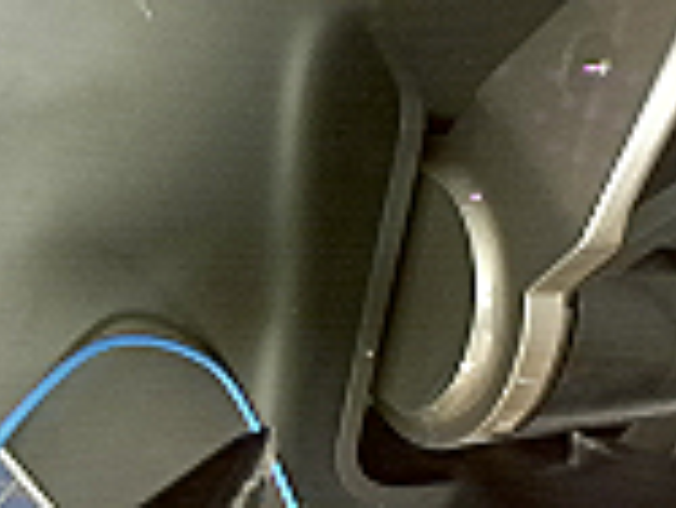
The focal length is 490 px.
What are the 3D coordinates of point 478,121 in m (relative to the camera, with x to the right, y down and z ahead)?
(0.049, -0.047, 0.172)

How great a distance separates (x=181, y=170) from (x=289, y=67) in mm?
61

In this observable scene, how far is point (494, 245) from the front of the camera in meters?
0.162

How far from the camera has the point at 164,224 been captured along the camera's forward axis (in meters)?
0.190

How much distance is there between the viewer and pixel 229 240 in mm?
201

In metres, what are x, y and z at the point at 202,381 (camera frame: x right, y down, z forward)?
(-0.057, 0.054, 0.203)

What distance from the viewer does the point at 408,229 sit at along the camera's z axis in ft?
0.640

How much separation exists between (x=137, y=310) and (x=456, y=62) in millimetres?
205

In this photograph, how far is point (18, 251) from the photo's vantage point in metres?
0.169

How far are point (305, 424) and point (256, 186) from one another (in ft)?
0.354

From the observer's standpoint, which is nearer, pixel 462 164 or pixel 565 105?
pixel 565 105

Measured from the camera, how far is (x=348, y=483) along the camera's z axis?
0.215 metres

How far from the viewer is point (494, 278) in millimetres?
160

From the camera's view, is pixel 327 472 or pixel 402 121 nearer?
pixel 402 121

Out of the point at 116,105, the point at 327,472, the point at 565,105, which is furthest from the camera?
the point at 327,472

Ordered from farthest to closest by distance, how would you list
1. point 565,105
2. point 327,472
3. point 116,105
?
point 327,472, point 116,105, point 565,105

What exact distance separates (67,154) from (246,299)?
0.285 feet

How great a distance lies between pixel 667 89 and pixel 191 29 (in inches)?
6.16

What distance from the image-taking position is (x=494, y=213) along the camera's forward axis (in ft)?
0.536

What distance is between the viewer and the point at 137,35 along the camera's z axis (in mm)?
177

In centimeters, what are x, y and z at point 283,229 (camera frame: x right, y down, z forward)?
(-2.3, -1.0, 20.7)

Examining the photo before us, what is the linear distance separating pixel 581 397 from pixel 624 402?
26mm
